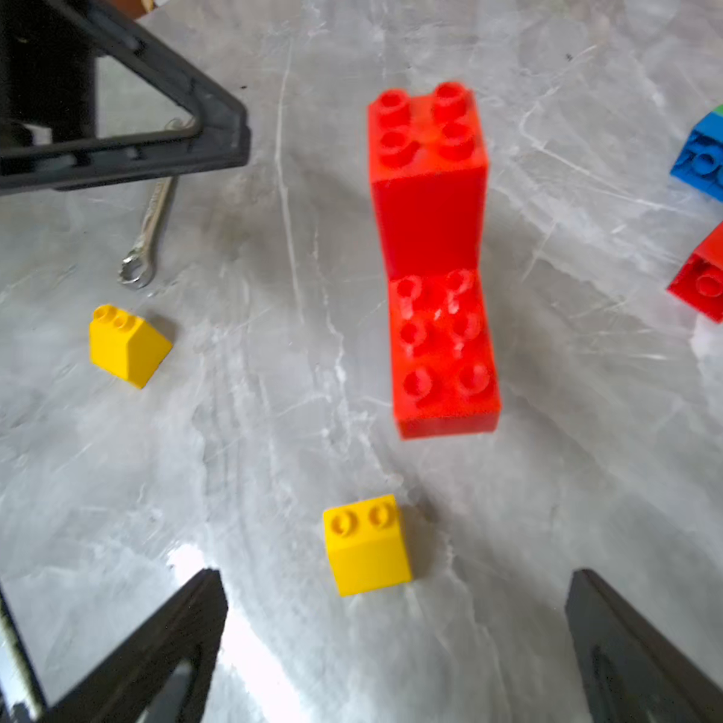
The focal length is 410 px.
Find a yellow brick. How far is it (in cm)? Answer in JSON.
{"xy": [366, 550], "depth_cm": 16.8}
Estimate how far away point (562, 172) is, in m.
0.284
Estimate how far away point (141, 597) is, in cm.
19.6
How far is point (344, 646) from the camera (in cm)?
17.7
